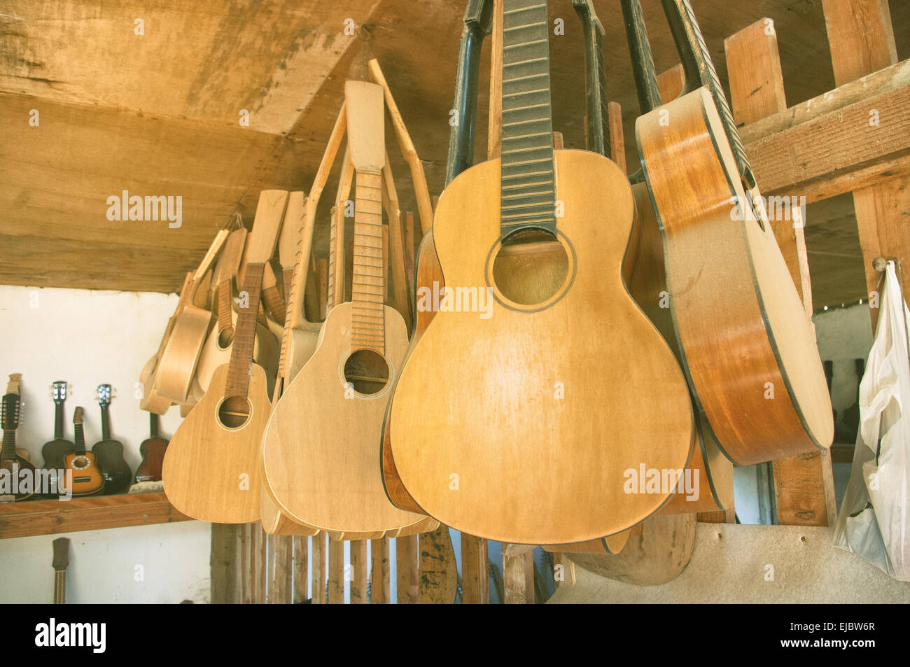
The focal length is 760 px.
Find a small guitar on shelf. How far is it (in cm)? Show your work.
Location: (58, 440)
Edge pixels: (57, 487), (61, 381)
Size in the image = √((61 - 57)² + (487 - 381)²) = 106 px
True size ≈ 57.8 cm
Distance from the camera = focal length × true size / size in the image = 760 × 57.8 / 106 = 414.4 cm
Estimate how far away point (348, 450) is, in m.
1.527
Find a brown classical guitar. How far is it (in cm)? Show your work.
Location: (346, 372)
Edge pixels: (328, 529), (376, 88)
Size in the image = √((376 - 328)² + (529 - 88)²) = 444 px
True size ≈ 90.1 cm
Distance from the camera = focal length × true size / size in the image = 760 × 90.1 / 444 = 154.2 cm
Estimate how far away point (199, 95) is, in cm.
206.3
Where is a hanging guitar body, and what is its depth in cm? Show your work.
Location: (537, 374)
Edge pixels: (530, 543), (554, 153)
Size in the image = √((554 - 530)² + (543 - 153)²) = 391 px
True size ≈ 55.4 cm
Distance from the camera = focal length × true size / size in the image = 760 × 55.4 / 391 = 107.7 cm
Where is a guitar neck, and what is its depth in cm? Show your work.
Location: (369, 264)
Edge pixels: (369, 171), (369, 348)
Size in the image = 348 - 171 = 177 px
True size ≈ 37.8 cm
Distance from the camera = focal length × true size / size in the image = 760 × 37.8 / 177 = 162.3 cm
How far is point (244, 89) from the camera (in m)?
2.041
